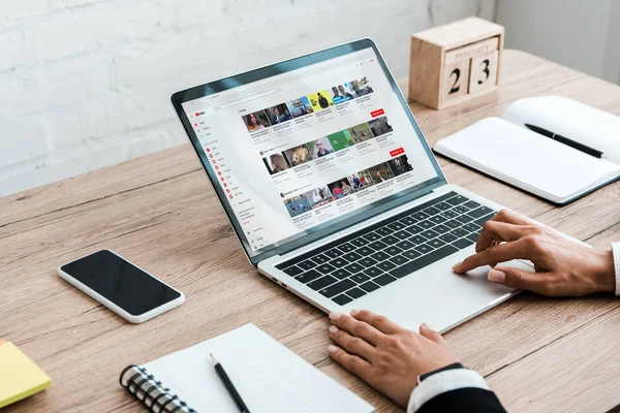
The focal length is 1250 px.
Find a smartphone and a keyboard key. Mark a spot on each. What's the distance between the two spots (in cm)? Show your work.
Smartphone: pixel (121, 286), depth ≈ 122.6 cm
Keyboard key: pixel (423, 261), depth ≈ 124.8 cm
Offset in the image plane ≈ 29.8 cm
Depth offset = 124.8 - 122.6 = 2.2 cm
Total distance = √(offset in the image plane² + depth offset²) = √(29.8² + 2.2²) = 29.9 cm
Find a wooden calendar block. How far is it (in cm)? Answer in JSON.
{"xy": [455, 62], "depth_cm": 159.5}
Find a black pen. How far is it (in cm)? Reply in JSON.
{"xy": [565, 140], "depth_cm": 149.0}
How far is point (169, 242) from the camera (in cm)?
131.1
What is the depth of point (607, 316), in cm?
118.0
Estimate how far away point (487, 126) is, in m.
1.529
